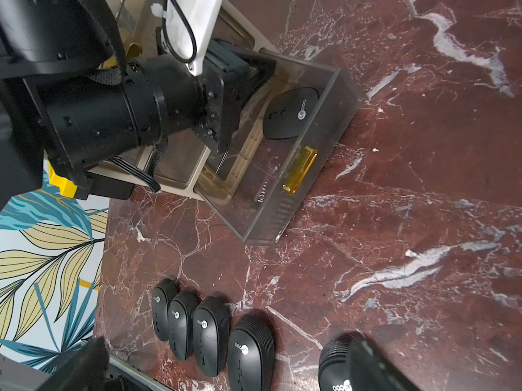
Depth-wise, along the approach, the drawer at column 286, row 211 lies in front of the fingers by 21.2 cm.
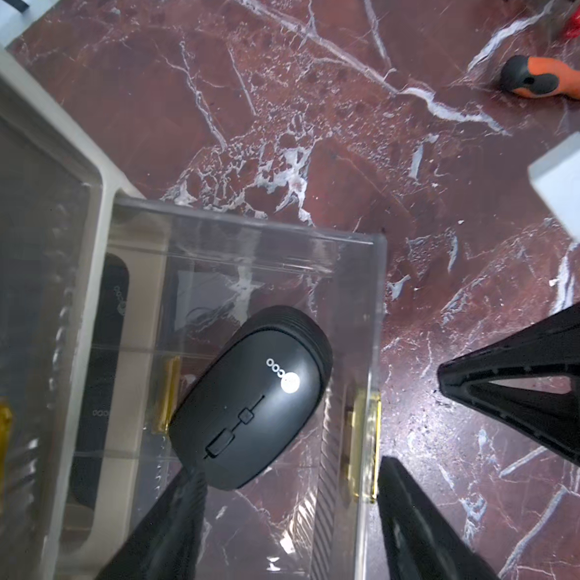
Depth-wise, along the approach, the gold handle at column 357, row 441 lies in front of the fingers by 3.5 cm.
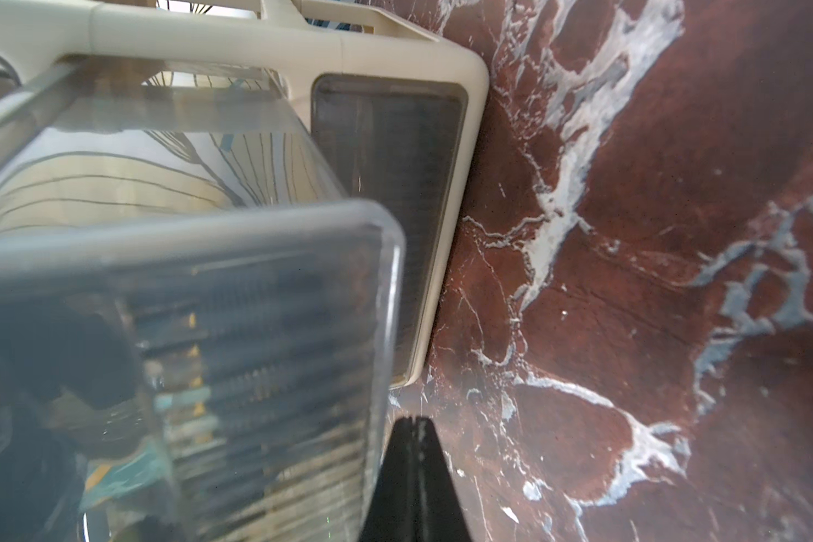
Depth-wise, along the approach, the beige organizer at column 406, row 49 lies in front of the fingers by 9.5 cm.
